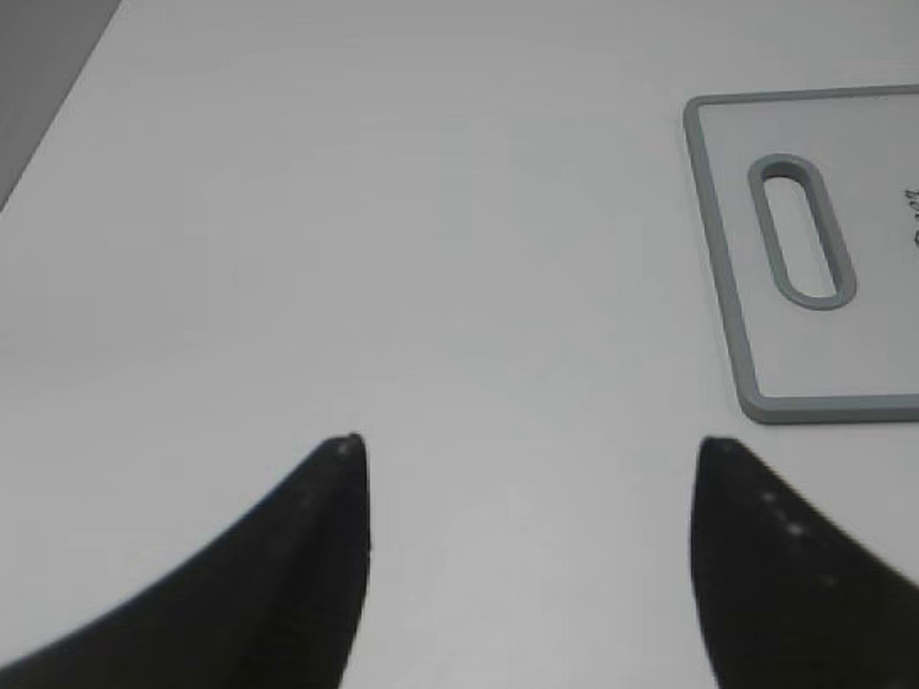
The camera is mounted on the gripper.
Operator: Compute the lateral displacement of the board seen at (720, 264) from the center of the fingertips. Roughly is fine. Say it as you would aloud.
Robot: right by ten centimetres
Operator: Along the approach axis only, how far from the fingertips to the board seen at (720, 264)? Roughly is fine. Say it as you would aloud.
Robot: thirty-one centimetres
